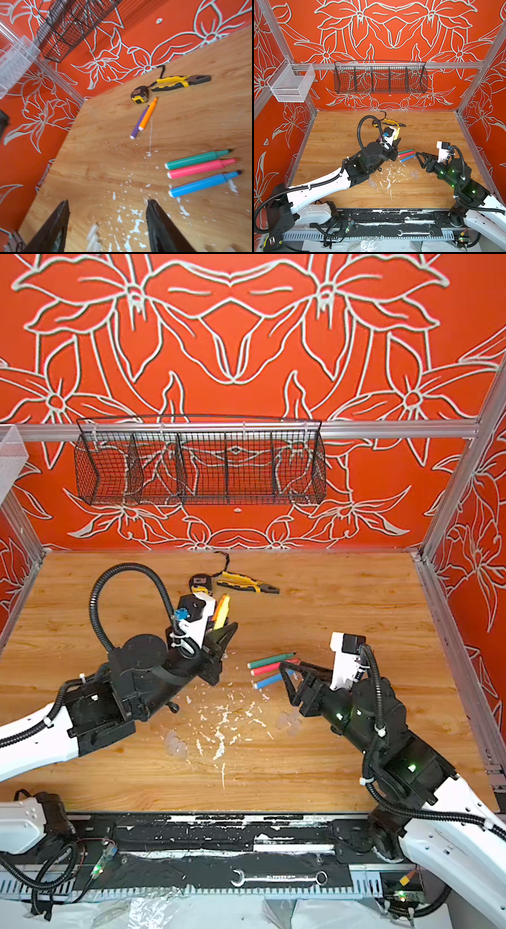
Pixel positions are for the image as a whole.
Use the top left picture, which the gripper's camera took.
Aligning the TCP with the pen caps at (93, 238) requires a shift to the left.
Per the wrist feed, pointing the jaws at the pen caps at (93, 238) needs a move down.
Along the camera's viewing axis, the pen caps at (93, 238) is thirty-five centimetres out.
